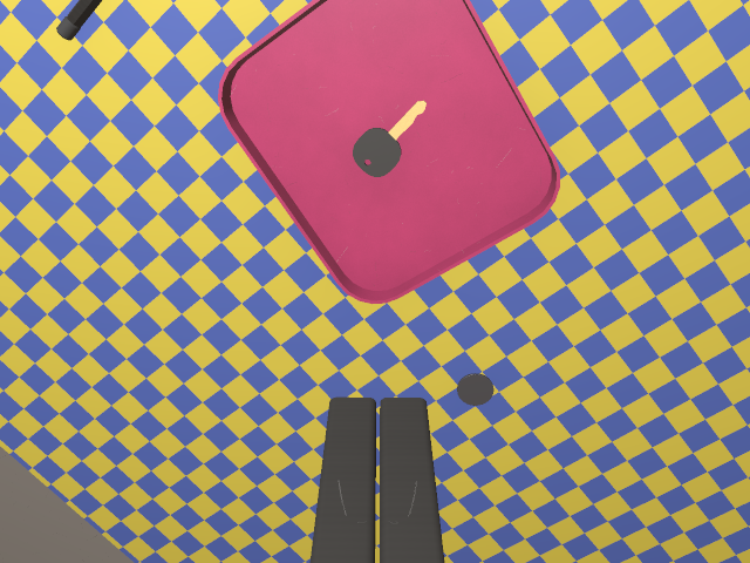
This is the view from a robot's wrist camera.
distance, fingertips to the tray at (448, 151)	26.4 cm
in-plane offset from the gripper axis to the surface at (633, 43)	14.2 cm to the right; 5.9 cm up
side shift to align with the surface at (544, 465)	12.3 cm to the right
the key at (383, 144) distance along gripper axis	26.1 cm
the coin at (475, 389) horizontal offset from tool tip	6.9 cm to the right
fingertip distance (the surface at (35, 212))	37.1 cm
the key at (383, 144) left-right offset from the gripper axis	0.3 cm to the right
